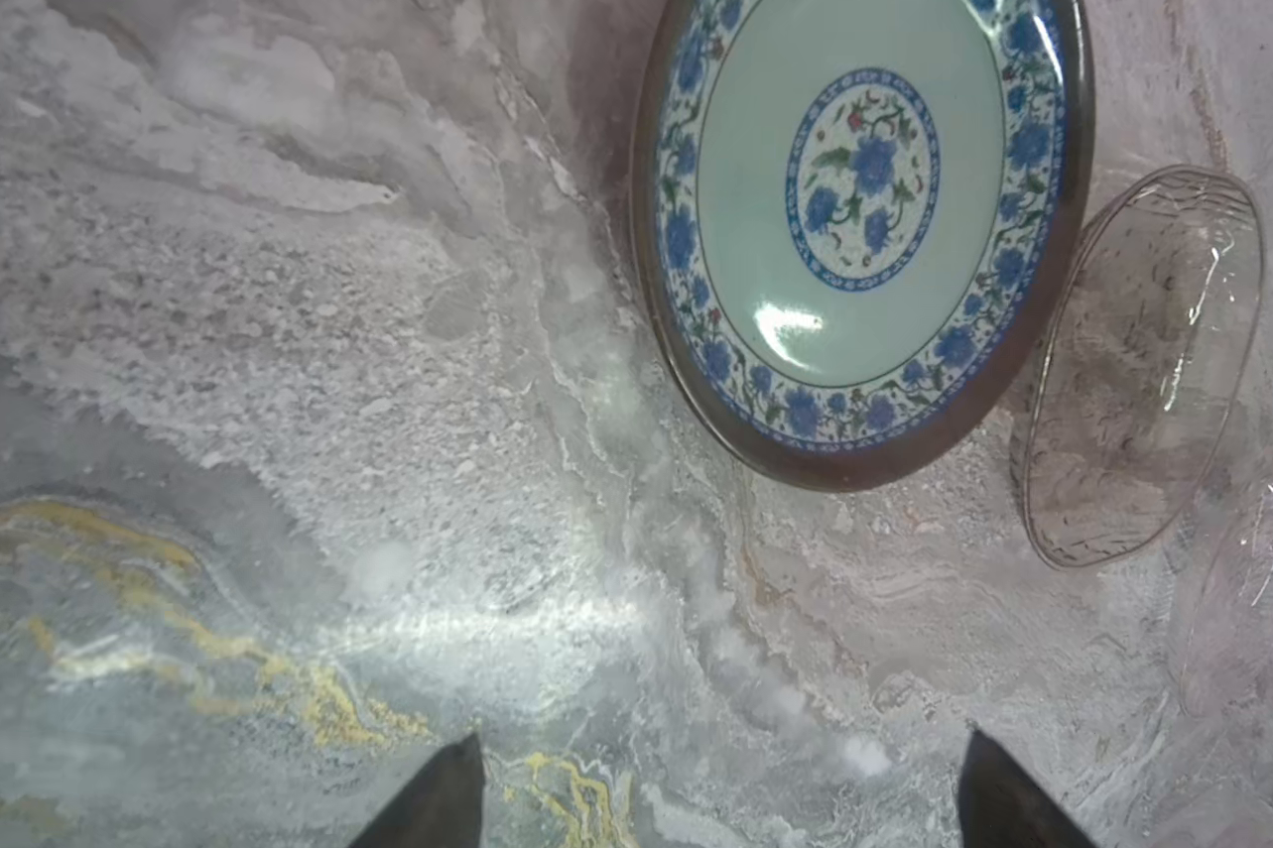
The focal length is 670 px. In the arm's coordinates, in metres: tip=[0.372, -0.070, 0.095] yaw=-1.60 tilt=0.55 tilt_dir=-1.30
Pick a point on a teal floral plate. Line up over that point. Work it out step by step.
Teal floral plate: at (857, 183)
Where the gripper would land: (540, 520)
Offset right in the image ≈ 0.091 m
Offset up in the image ≈ 0.073 m
Image right, in the arm's axes = (cos(yaw), sin(yaw)) = (cos(-1.60), sin(-1.60)) = (-0.029, -1.000)
Image up, in the arm's axes = (-sin(yaw), cos(yaw)) = (1.000, -0.029)
Move = offset right · image right + offset up · image up = 0.091 · (-0.029, -1.000) + 0.073 · (1.000, -0.029) = (0.070, -0.093) m
Target = tip + move = (0.372, -0.070) + (0.070, -0.093) = (0.442, -0.163) m
Length of the move = √(0.070² + (-0.093)²) = 0.116 m
Lined up before the move (within 0.02 m)? 0.116 ≥ 0.02, so no
